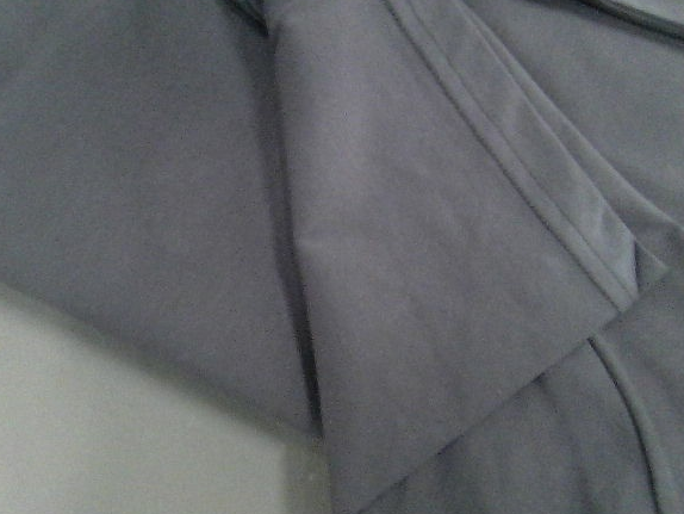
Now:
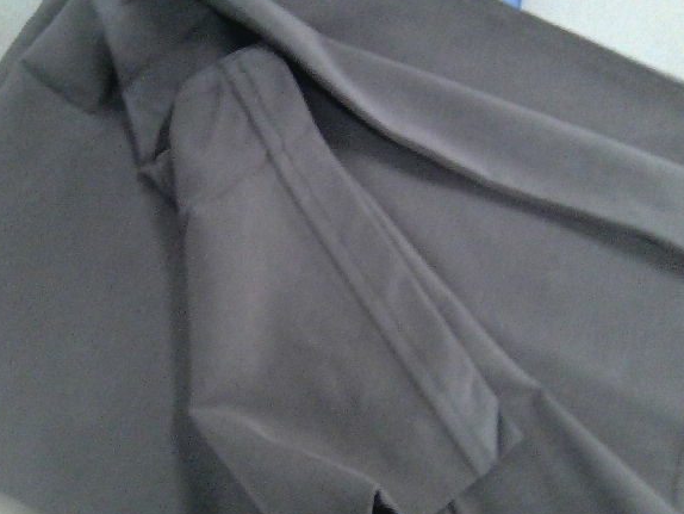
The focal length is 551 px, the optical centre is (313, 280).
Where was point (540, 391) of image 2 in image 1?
[675, 226]
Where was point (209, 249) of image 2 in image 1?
[306, 66]
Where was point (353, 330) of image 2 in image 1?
[467, 157]
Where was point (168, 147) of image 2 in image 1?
out of view
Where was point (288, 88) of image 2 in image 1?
out of view
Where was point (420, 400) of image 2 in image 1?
[544, 231]
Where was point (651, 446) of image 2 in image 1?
out of view
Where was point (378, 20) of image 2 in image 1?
out of view
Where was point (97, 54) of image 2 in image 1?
out of view
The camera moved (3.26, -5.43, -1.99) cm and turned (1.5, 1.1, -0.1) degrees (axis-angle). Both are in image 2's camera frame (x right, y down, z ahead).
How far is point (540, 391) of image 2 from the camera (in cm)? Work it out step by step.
Match in image 1: (675, 226)
Lens distortion: small
Corrected for the turn = (675, 226) rotated by (-1.5, -1.1, 0.1) degrees = (659, 242)
Parallax in y = 242 - 391 = -149 px
Pixels from centre = 242 - 280 = -38 px
Depth = (focal length × move down - pixels from centre × move ahead) / parallax = (551 × (-5.43) - (-38) × (-1.99)) / (-149) = (-2991.93 - 75.62) / (-149) = -3067.55 / (-149) = 20.6 cm
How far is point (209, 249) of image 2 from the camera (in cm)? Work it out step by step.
Match in image 1: (306, 66)
Lens distortion: small
Corrected for the turn = (306, 66) rotated by (-1.5, -1.1, 0.1) degrees = (296, 82)
Parallax in y = 82 - 249 = -167 px
Pixels from centre = 82 - 280 = -198 px
Depth = (focal length × move down - pixels from centre × move ahead) / parallax = (551 × (-5.43) - (-198) × (-1.99)) / (-167) = (-2991.93 - 394.02) / (-167) = -3385.95 / (-167) = 20.3 cm
